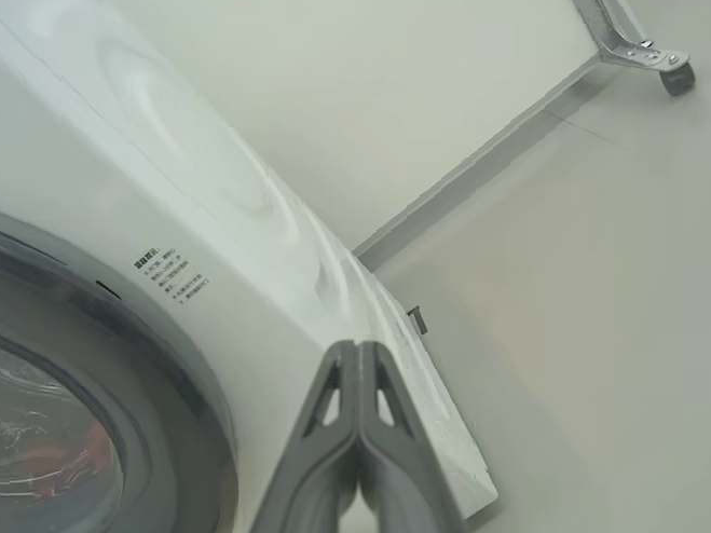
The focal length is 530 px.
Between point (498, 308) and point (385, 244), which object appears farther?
point (385, 244)

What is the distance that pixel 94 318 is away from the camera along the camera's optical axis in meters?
0.320

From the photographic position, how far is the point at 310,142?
94.1 centimetres

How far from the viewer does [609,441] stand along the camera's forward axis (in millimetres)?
539

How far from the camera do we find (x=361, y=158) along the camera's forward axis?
97.4 centimetres

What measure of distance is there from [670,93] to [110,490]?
96.6cm

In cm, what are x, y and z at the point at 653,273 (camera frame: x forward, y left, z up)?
(65.8, -36.2, -0.9)

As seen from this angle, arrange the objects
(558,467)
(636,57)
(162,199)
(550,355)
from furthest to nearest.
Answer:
(636,57)
(550,355)
(558,467)
(162,199)

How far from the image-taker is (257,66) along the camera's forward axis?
866 millimetres

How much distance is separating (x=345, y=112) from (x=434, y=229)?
0.980 ft

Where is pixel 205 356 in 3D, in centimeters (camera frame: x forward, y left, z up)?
(38.7, 11.2, -6.7)

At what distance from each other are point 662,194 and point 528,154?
0.340 m

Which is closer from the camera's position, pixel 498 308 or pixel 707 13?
pixel 498 308

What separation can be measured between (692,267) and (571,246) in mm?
178

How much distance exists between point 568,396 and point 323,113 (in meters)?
0.596

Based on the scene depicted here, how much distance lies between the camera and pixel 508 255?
0.866 meters

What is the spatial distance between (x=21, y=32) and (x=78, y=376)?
8.66 inches

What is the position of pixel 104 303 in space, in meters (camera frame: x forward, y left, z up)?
(0.323, 0.156, -0.023)

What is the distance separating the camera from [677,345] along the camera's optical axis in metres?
0.570

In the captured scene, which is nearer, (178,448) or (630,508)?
(178,448)

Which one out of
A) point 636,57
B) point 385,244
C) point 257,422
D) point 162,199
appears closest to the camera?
point 162,199

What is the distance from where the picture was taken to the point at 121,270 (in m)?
0.347

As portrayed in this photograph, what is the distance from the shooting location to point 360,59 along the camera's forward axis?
896 mm
